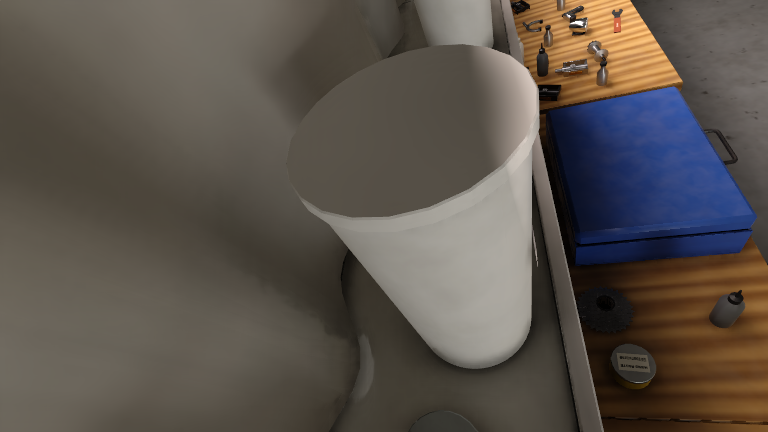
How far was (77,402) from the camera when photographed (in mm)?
199

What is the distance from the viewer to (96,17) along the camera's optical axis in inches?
10.22

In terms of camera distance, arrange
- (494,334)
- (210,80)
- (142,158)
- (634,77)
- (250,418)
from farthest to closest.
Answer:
(634,77) → (494,334) → (210,80) → (250,418) → (142,158)

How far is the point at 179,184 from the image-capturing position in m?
0.307

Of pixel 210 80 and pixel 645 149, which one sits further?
pixel 645 149

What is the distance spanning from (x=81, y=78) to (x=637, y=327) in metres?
1.078

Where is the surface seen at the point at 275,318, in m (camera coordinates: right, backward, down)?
(-0.094, -0.340, 0.089)

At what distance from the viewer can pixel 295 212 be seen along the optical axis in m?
0.476

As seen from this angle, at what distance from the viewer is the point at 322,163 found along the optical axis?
0.269m

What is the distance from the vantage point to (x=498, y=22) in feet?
3.022

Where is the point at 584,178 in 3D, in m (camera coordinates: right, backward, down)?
(0.534, -1.041, -0.100)

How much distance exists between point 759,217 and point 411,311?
2319 mm

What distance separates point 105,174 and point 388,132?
0.177 metres

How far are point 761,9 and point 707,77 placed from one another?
2.653 feet

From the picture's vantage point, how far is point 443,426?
1.256 ft

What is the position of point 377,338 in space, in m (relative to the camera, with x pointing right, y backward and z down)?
(-0.009, -0.520, 0.163)

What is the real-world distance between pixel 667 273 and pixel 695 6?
311.6 centimetres

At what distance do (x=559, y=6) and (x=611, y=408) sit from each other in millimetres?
1736

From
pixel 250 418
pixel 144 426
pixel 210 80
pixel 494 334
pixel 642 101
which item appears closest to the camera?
pixel 144 426

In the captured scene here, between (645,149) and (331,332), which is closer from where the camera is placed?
(331,332)

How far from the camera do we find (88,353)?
0.649 ft

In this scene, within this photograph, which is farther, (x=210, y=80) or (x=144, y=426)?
(x=210, y=80)

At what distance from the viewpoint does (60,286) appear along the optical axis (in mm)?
184
